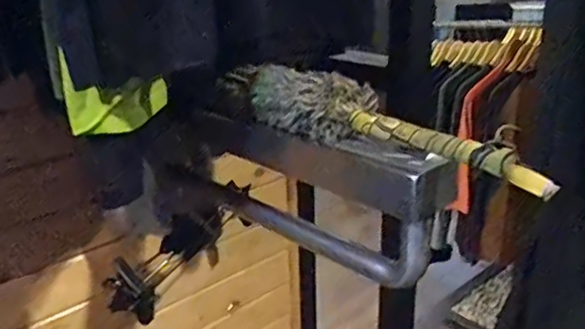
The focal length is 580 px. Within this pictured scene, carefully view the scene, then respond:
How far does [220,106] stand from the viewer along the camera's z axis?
598 mm

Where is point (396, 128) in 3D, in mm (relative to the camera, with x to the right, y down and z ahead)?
(82, -28, 459)

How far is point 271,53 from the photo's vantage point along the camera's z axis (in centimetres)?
63.3

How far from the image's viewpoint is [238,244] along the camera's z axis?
1084mm

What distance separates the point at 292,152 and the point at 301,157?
0.012 metres

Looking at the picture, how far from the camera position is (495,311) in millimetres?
2443

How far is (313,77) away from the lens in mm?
524

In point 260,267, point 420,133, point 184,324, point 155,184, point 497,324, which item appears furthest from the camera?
point 497,324

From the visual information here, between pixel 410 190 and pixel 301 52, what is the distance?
0.249 metres

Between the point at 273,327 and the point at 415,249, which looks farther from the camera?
the point at 273,327

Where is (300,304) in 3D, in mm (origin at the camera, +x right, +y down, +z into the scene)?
(16, 281, 1161)

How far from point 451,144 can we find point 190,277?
2.111ft

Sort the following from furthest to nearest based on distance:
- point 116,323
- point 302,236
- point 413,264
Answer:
point 116,323, point 302,236, point 413,264

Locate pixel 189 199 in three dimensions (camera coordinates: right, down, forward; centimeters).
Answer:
(-13.2, 4.5, 74.4)

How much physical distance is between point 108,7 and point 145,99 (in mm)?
125

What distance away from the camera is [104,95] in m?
0.499

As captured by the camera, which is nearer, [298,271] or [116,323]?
[116,323]

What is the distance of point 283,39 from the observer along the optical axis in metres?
0.617

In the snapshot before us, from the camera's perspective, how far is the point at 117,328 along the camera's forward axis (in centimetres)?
86.1

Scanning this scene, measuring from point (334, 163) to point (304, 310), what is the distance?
73.9 centimetres

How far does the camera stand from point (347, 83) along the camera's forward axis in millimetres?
497

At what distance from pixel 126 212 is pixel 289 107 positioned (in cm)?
33.8

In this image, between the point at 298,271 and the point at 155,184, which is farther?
the point at 298,271
